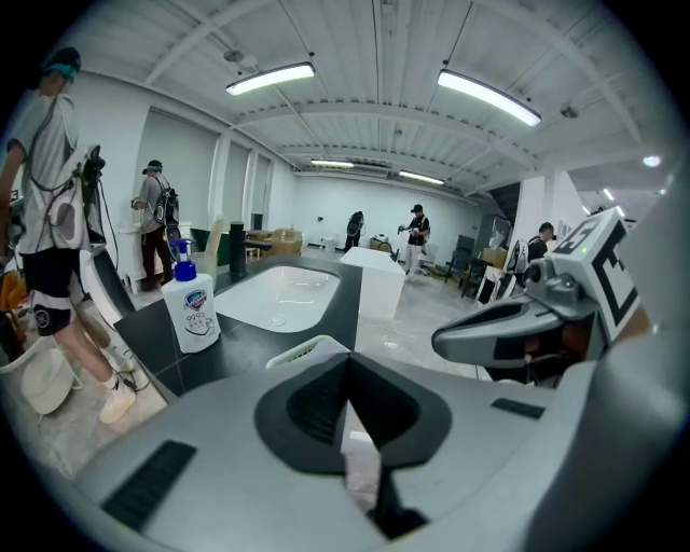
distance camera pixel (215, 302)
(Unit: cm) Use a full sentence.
From the viewpoint of this photo, pixel (215, 302) is 33 centimeters away.
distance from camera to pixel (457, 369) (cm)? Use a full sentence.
In camera coordinates, pixel (457, 369) has a depth of 112 centimeters.
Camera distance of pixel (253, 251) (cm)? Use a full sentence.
Pixel (253, 251) sits 281 centimeters from the camera.
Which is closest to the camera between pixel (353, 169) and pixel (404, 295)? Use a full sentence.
In the depth comparison of pixel (353, 169) and pixel (404, 295), the closer one is pixel (404, 295).
